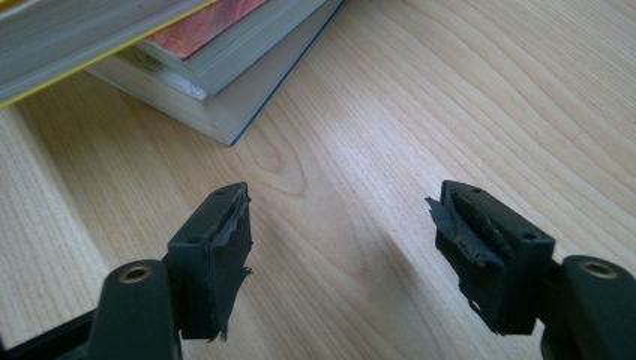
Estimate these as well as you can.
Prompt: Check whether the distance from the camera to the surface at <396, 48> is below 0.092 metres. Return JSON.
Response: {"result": false}

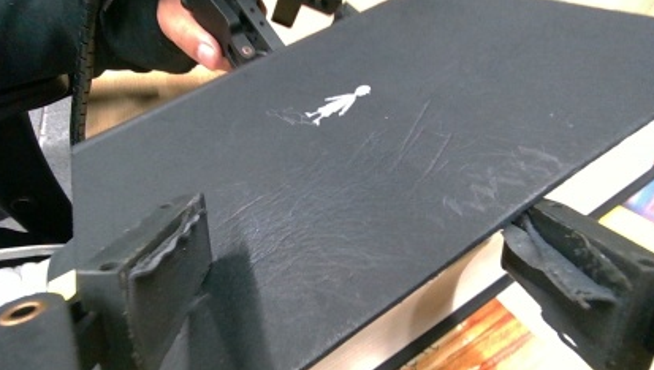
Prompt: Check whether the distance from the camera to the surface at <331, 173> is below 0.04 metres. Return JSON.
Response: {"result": false}

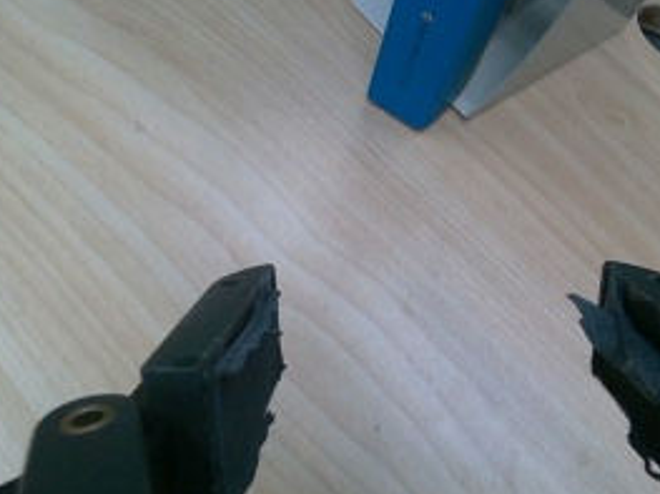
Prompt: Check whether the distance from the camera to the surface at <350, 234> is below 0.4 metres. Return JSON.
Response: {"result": true}

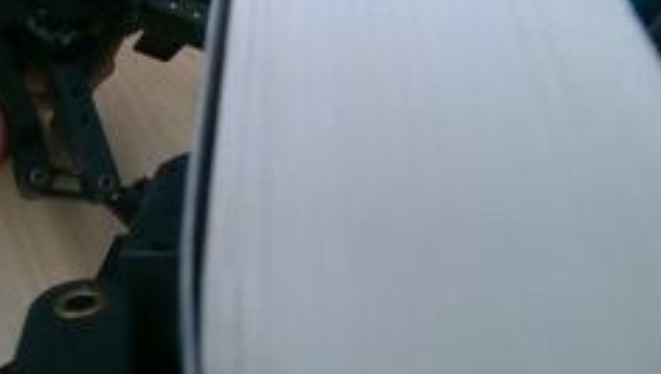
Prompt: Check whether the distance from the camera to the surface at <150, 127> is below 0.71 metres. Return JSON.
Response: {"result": true}

